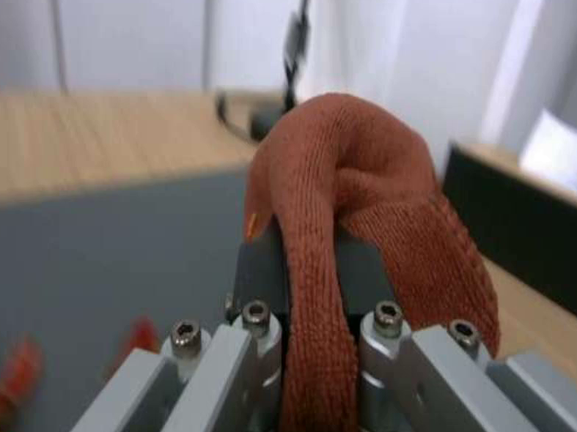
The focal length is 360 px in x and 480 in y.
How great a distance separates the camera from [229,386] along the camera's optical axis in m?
0.07

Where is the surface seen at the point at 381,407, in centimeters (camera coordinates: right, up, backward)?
(2.3, -3.6, -9.0)

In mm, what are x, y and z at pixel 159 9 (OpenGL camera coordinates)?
(-417, 500, -1134)

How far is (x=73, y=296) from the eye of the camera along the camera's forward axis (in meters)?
0.26

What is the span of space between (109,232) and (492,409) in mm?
331

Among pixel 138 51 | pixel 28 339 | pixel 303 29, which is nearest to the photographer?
pixel 28 339

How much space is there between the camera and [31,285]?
0.26 metres

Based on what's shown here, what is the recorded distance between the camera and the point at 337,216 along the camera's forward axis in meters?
0.13

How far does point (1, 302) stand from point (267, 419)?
25.1 cm

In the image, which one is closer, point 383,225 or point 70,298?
point 383,225

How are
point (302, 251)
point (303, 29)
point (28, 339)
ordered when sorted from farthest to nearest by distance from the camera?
point (303, 29)
point (28, 339)
point (302, 251)

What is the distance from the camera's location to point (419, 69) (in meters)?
0.67

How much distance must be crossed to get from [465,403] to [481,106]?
610 millimetres

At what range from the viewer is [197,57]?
1.25 metres

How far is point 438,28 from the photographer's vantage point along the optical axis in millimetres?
628

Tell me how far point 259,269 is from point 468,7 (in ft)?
2.02

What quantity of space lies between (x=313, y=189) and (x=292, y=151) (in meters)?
0.01

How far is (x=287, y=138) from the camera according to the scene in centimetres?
12.8

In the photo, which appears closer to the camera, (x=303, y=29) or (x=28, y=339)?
(x=28, y=339)

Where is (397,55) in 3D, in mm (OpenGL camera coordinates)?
(210, 235, -706)

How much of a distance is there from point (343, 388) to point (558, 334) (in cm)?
35.4

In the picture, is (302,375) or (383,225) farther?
(383,225)

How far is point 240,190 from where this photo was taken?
0.43m
